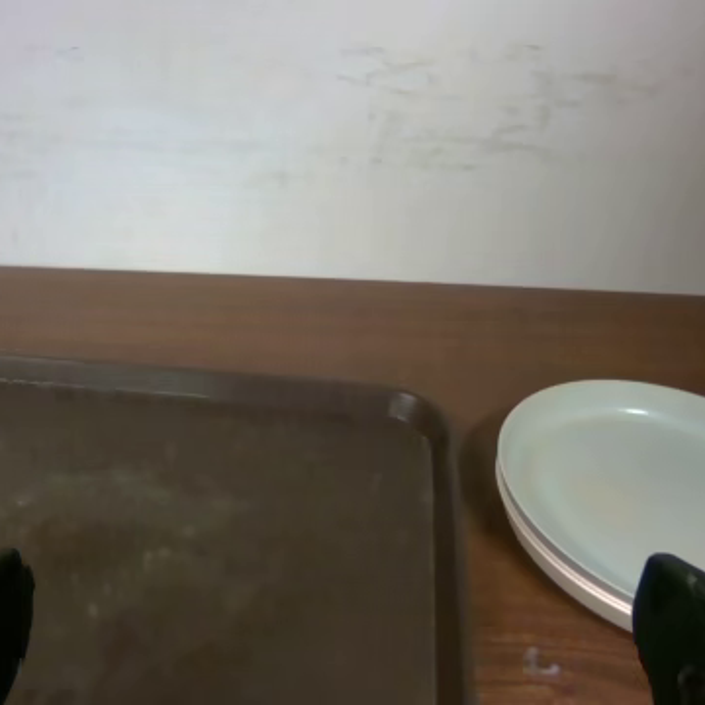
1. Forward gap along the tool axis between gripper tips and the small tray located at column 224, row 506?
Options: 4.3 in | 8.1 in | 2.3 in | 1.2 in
8.1 in
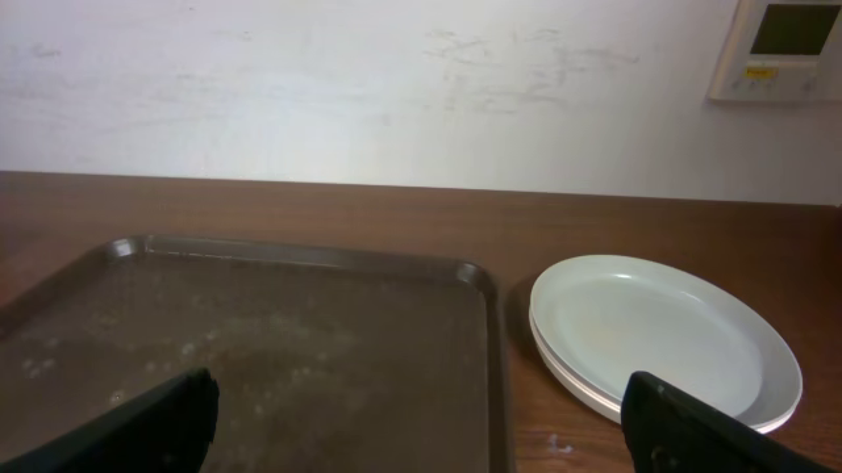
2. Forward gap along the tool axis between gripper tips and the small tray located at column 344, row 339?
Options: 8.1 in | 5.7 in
8.1 in
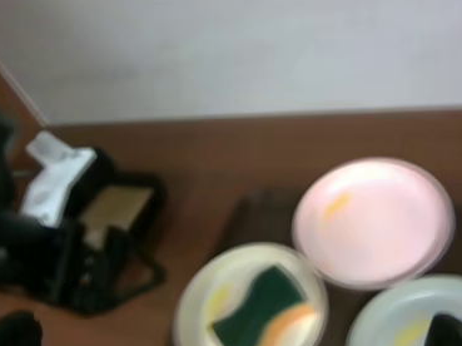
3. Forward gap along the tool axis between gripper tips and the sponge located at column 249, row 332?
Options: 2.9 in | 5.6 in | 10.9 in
10.9 in
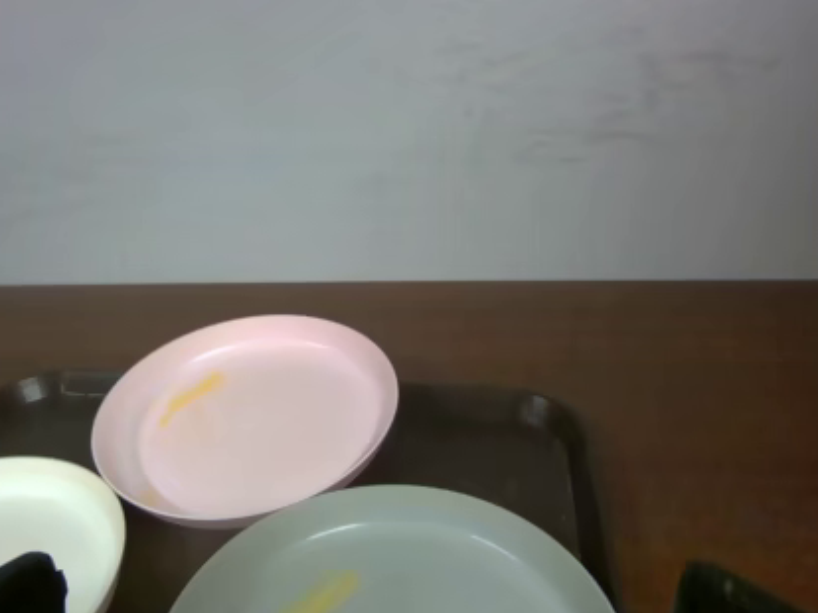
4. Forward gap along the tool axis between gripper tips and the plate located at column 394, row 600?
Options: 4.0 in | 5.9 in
5.9 in
